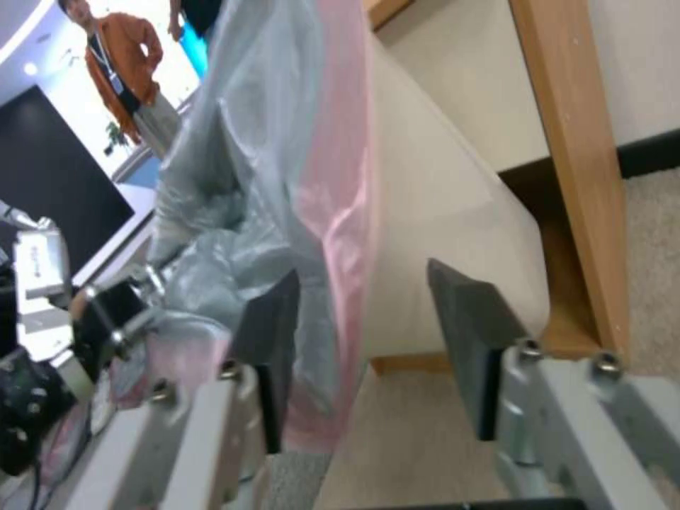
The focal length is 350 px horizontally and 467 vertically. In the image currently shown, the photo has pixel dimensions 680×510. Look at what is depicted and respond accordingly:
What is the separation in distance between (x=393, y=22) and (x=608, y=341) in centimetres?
35.7

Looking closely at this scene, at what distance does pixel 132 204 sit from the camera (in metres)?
4.870

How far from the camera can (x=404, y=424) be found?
1.936ft

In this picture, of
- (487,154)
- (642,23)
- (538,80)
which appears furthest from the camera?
(642,23)

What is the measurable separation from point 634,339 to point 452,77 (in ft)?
1.291

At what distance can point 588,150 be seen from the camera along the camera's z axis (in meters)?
0.386

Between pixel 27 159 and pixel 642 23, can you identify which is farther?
pixel 27 159

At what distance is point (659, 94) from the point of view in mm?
548

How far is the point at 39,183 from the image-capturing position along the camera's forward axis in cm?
416.5

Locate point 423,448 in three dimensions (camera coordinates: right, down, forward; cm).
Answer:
(12.9, 22.4, 53.9)

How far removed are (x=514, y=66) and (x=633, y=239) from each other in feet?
1.427

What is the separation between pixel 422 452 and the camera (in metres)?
0.535

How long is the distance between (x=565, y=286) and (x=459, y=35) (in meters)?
0.338

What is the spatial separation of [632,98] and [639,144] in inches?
2.59

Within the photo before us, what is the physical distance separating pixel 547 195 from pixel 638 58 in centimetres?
19.3

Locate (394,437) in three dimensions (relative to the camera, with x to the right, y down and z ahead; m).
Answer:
(0.090, 0.229, 0.585)

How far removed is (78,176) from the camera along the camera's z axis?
175.44 inches

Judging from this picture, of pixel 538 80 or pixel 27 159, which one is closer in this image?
pixel 538 80

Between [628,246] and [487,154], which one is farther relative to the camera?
[628,246]

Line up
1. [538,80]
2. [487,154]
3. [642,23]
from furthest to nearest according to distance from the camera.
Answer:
[642,23] > [487,154] > [538,80]

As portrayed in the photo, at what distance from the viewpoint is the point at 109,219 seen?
4.660m

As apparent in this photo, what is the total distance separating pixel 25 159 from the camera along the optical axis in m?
4.099

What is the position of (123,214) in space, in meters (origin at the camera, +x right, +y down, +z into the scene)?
(-3.031, -0.436, 4.790)
